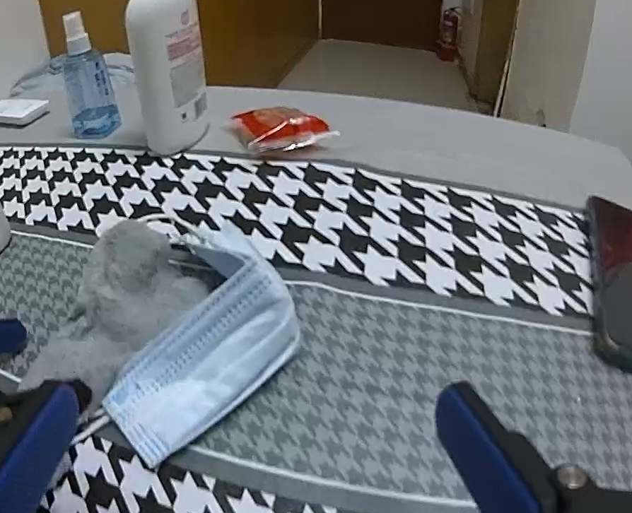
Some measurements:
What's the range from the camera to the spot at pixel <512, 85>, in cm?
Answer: 170.6 centimetres
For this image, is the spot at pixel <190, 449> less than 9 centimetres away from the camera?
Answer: No
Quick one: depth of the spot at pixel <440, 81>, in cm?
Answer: 277.8 centimetres
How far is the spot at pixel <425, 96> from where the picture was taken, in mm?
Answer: 2516 millimetres
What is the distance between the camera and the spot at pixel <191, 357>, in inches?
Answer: 6.7 inches
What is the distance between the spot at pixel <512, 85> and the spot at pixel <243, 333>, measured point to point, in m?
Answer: 1.960 metres
